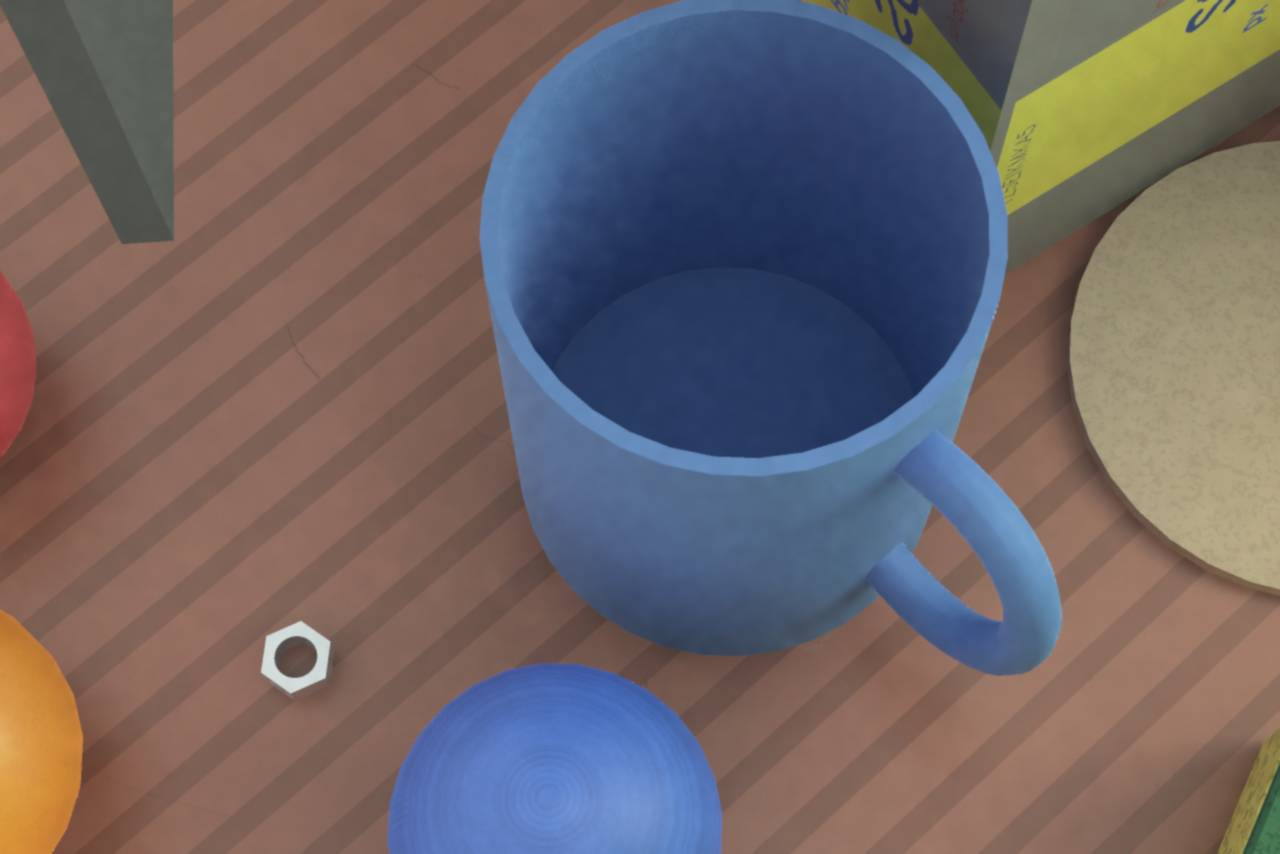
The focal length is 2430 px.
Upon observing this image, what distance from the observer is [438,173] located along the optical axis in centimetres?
52.5

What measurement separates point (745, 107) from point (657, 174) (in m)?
0.028

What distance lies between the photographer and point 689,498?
15.61 inches

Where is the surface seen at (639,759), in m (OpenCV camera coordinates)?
(0.000, 0.058, 0.424)

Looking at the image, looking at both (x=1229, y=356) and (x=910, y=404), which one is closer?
(x=910, y=404)

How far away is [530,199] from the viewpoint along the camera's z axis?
16.79 inches

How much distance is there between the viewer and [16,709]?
0.435m

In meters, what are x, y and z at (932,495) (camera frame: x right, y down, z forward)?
(0.048, 0.011, 0.400)

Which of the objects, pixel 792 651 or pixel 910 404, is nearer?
pixel 910 404

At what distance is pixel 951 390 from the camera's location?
39.1 centimetres

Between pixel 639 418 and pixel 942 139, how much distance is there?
0.367ft

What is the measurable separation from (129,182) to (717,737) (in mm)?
184

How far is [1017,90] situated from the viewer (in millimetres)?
422

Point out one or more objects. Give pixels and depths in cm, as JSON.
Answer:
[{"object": "mug", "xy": [755, 319], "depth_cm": 50.8}]

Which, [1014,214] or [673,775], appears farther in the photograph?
[1014,214]

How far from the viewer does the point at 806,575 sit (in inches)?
17.36

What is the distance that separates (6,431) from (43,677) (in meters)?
0.057

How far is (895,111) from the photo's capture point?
1.386ft
